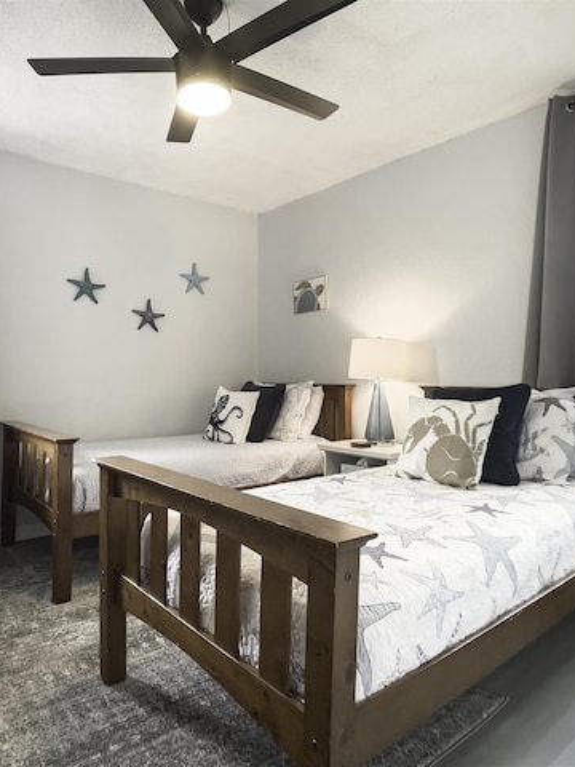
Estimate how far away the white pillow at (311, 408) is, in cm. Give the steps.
Edges: (320, 385), (305, 438)
True size ≈ 38.0 cm
Apparent size = √((320 − 305)² + (438 − 385)²) = 55 px
Focal length ≈ 510 px
Depth = focal length × true size ÷ apparent size = 510 × 38.0 ÷ 55 = 352.4 cm
